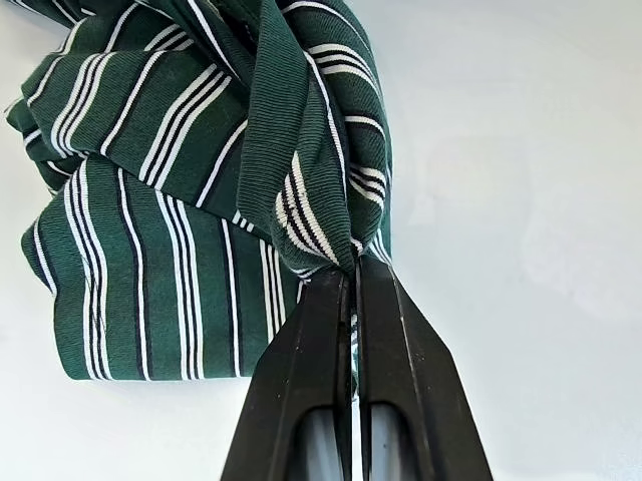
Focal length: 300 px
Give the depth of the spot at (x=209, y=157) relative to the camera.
about 0.136 m
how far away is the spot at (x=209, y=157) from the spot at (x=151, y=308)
about 0.075 m
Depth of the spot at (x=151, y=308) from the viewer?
about 0.144 m
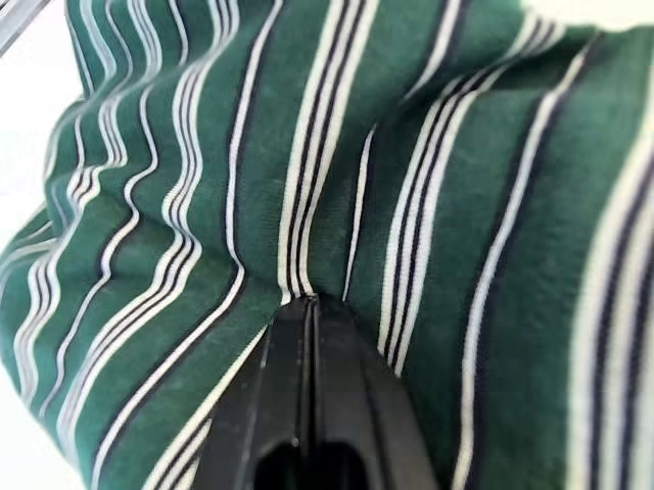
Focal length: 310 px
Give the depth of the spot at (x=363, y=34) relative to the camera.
about 0.066 m
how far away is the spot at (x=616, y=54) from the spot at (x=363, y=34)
about 0.055 m
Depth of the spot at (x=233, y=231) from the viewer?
about 0.095 m
